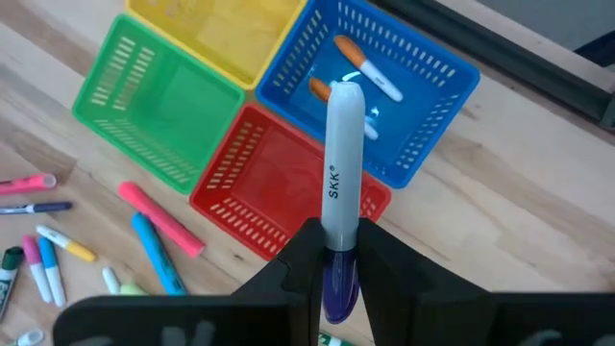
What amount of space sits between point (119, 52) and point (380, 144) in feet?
0.906

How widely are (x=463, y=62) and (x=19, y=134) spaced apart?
0.508m

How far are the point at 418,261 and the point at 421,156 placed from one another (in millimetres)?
195

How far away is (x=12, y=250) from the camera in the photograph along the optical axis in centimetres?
39.0

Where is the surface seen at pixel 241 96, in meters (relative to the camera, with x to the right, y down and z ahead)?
(-0.059, -0.069, 0.275)

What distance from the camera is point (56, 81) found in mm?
375

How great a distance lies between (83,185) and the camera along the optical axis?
1.237 feet

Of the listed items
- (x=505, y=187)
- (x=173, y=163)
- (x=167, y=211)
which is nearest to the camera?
(x=505, y=187)

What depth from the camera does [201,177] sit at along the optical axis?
11.21 inches

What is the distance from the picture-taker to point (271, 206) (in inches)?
13.19

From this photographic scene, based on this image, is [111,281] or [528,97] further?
[111,281]

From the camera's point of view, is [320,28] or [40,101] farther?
[40,101]

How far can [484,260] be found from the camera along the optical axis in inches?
11.89

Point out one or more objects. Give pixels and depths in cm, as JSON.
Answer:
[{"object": "white-and-purple marker", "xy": [341, 193], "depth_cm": 9.0}]

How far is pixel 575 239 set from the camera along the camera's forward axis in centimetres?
28.7

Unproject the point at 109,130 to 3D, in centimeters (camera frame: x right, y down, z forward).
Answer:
(-20.2, -4.5, 31.2)

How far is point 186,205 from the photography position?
0.355 meters

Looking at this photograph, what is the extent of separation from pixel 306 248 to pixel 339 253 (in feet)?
0.064
